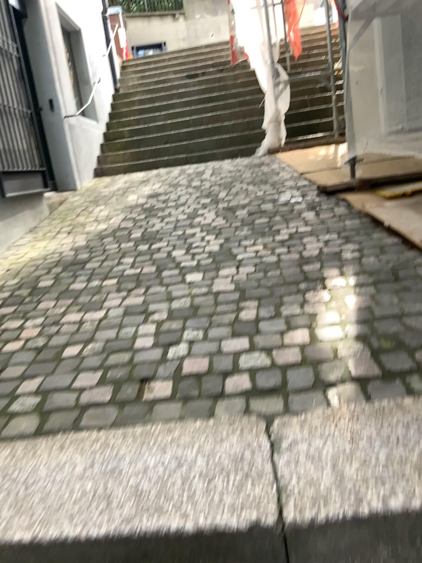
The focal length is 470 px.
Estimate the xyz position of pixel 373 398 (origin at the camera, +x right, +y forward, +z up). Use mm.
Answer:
(443, 1275, -332)

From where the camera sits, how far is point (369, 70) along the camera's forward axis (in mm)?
2975

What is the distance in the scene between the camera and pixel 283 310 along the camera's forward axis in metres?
1.84

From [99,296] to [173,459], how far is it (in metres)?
1.26

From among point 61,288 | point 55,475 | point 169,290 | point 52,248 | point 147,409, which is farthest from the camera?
point 52,248

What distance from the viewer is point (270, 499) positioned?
99cm

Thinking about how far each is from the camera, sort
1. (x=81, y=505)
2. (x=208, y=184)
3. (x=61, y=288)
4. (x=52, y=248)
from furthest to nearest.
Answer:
1. (x=208, y=184)
2. (x=52, y=248)
3. (x=61, y=288)
4. (x=81, y=505)

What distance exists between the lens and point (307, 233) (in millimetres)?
2674

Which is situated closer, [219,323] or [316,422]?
[316,422]

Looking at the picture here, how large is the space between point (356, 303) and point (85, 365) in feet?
3.44

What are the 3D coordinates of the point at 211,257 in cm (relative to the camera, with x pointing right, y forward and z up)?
(1, 257, 10)

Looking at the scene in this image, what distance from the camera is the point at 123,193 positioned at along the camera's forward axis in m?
4.73

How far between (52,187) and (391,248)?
133 inches

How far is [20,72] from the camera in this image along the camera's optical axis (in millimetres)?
3998

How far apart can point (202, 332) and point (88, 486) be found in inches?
30.0

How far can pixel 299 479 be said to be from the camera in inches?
40.6

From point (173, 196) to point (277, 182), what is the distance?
3.09 feet

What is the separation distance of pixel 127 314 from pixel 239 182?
2.49 metres

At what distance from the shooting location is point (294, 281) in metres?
2.10

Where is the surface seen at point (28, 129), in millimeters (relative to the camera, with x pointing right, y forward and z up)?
(-1564, 4066, 1254)

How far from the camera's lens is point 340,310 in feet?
5.92

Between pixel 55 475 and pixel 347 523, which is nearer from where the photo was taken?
pixel 347 523

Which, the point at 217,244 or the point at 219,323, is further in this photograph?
the point at 217,244
